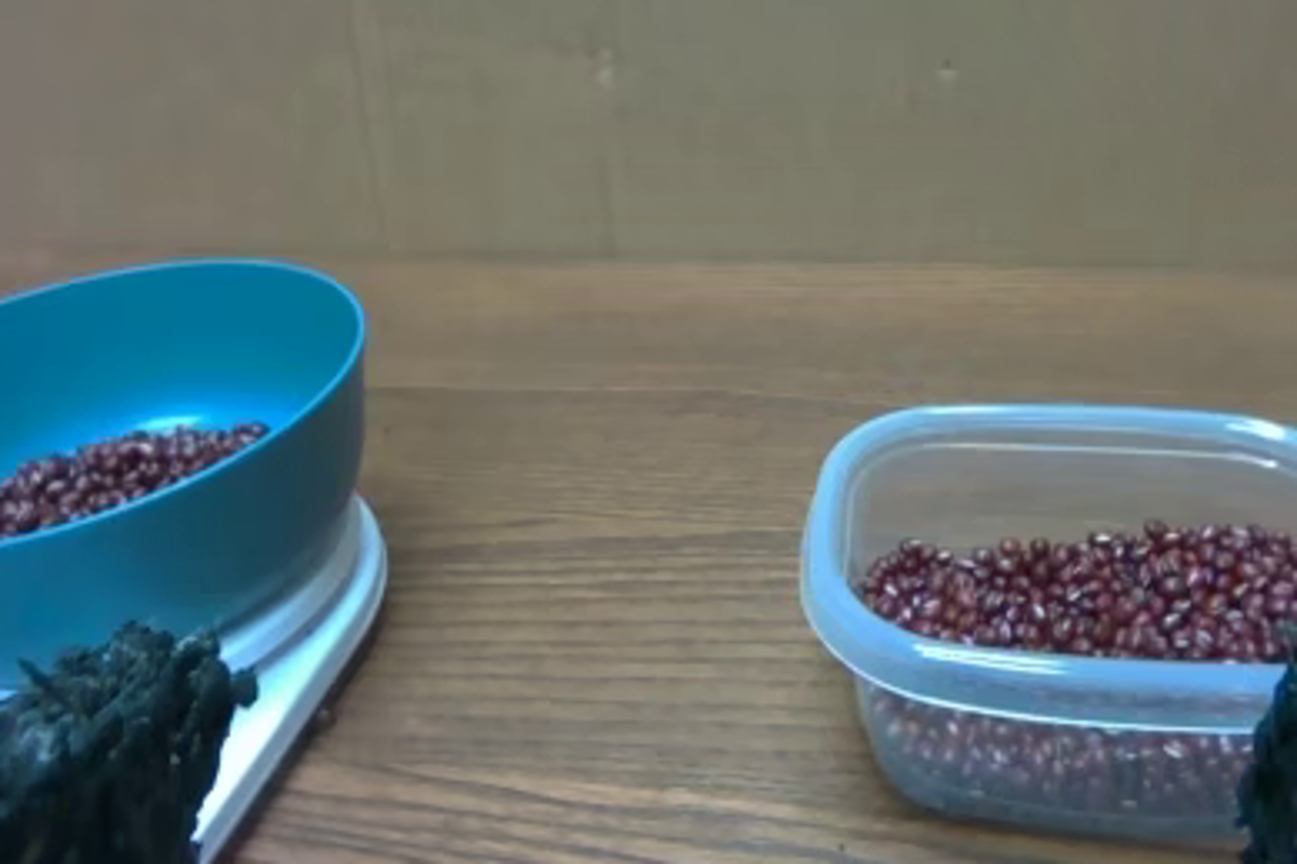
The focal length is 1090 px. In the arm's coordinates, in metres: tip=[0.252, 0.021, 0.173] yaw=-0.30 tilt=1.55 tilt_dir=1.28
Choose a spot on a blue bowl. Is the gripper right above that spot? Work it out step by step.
Blue bowl: at (211, 341)
Where the gripper would land: below the image
Error right in the image ≈ -0.213 m
Error up in the image ≈ 0.285 m
Image right, in the arm's axes = (cos(yaw), sin(yaw)) = (cos(-0.30), sin(-0.30)) = (0.955, -0.296)
Image up, in the arm's axes = (-sin(yaw), cos(yaw)) = (0.296, 0.955)
Move = error right · image right + error up · image up = -0.213 · (0.955, -0.296) + 0.285 · (0.296, 0.955) = (-0.119, 0.335) m
Goal = tip + move = (0.252, 0.021) + (-0.119, 0.335) = (0.133, 0.356) m
Length of the move = √((-0.119)² + 0.335²) = 0.356 m
Lined up (within 0.02 m)? 0.356 ≥ 0.02, so no
